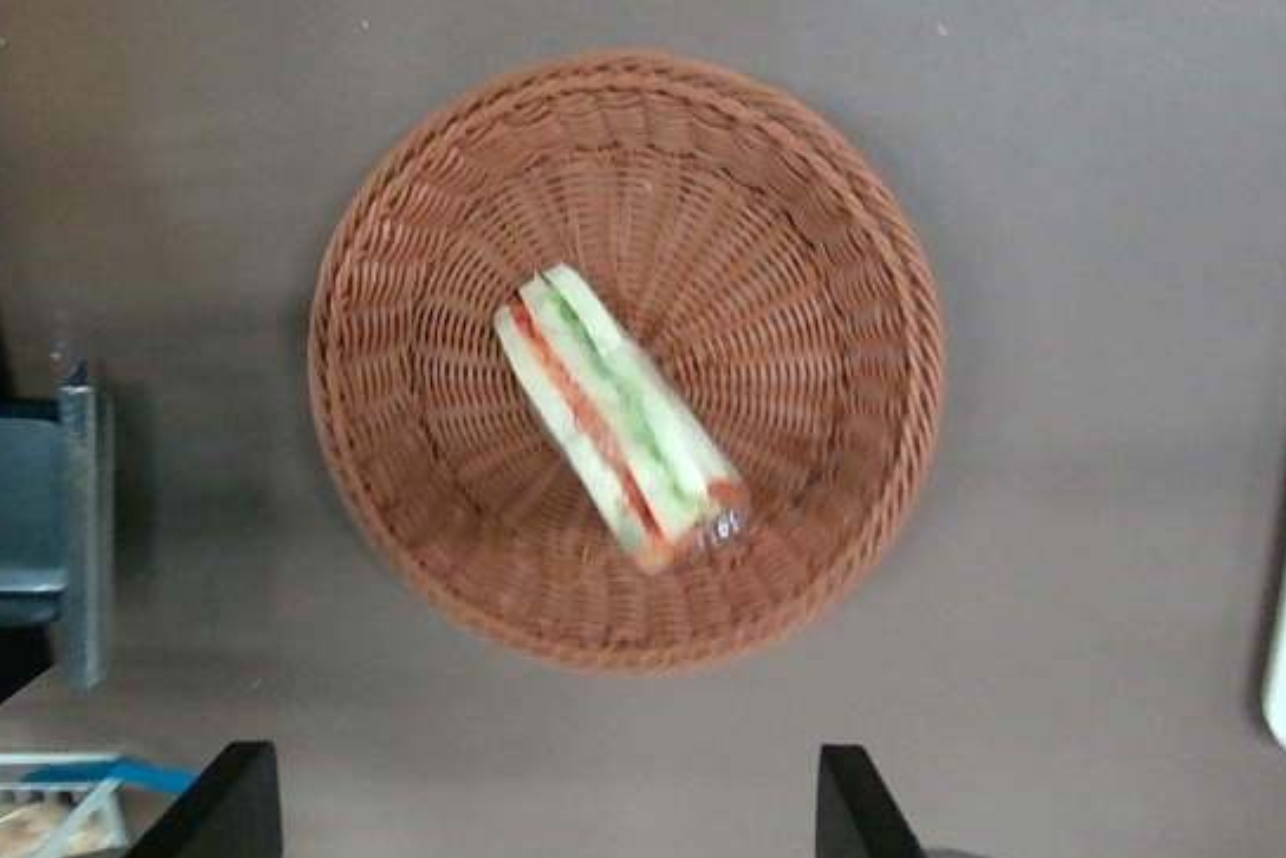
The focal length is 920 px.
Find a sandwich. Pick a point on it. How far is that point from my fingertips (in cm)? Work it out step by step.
Where the fingertips would meet: at (555, 757), depth ≈ 16.3 cm
Sandwich: at (618, 417), depth ≈ 38.7 cm
Ahead = object depth − fingertip depth = 38.7 − 16.3 = 22.4 cm
Right of the fingertips ≈ 1.0 cm
Down from the fingertips ≈ -7.2 cm
Total distance = √(ahead² + right² + down²) = √(22.4² + 1.0² + (-7.2)²) = 23.5 cm
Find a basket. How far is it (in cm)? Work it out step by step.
Location: (369, 429)
Edges: (308, 362), (944, 362)
Span in pixels = 944 − 308 = 636 px
Physical span ≈ 29.1 cm
Depth = focal length × physical span ÷ span in pixels = 920 × 29.1 ÷ 636 = 42.1 cm
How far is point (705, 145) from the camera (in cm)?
41.2
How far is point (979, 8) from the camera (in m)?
0.410
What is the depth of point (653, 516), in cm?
37.1
